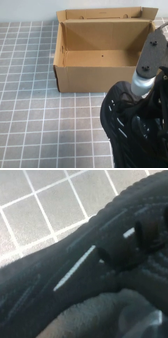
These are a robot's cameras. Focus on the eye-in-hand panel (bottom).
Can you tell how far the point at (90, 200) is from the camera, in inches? About 14.1 inches.
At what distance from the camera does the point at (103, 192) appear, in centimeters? About 36.0 centimeters.
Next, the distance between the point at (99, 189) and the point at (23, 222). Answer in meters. About 0.088 meters.
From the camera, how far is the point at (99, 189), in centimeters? About 36.0 centimeters.
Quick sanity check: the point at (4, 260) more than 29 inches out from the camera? No.
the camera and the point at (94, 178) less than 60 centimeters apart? Yes.
